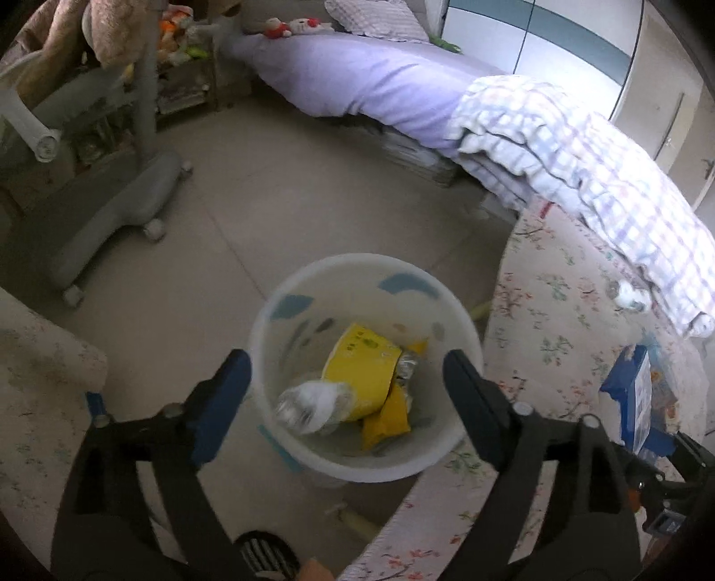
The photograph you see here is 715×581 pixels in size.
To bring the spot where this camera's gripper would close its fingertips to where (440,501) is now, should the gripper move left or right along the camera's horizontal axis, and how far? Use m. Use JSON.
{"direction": "right", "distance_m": 0.065}

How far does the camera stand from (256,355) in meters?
0.181

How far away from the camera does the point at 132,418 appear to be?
36.6 cm

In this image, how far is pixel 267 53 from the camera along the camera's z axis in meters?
0.783

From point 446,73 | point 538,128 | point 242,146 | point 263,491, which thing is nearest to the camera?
point 538,128

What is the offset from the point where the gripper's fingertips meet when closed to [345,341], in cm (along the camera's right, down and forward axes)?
(-0.1, 3.0, 16.2)

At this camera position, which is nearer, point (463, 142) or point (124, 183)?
point (463, 142)

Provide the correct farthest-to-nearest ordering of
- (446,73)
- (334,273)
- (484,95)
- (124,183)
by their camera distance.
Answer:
1. (124,183)
2. (446,73)
3. (484,95)
4. (334,273)

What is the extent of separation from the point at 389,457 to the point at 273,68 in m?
1.200

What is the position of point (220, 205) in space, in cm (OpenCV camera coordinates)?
(-35.5, -21.5, 70.0)

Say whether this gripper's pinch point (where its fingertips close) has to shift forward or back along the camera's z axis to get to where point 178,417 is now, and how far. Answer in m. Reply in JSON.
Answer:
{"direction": "back", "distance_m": 0.065}

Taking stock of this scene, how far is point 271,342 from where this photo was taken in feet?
0.677

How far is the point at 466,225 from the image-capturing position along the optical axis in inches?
30.01

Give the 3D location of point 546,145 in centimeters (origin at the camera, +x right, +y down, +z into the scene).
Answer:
(32.0, -21.7, 31.4)

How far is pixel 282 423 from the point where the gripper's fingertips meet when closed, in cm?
8.2

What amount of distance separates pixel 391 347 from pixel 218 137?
1.087 meters

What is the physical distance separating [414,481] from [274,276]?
1.635 feet

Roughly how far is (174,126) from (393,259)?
1.402 meters

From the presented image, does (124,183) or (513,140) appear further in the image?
(124,183)

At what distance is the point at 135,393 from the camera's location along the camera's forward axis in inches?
15.57

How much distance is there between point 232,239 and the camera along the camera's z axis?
2.080 ft

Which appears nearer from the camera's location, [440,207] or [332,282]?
[332,282]

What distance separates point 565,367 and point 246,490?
0.482m

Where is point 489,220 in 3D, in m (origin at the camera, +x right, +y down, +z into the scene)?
(0.464, -0.198, 0.797)

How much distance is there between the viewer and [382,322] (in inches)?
12.02

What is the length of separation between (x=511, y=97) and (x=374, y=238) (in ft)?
1.523

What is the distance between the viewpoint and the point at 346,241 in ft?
2.191
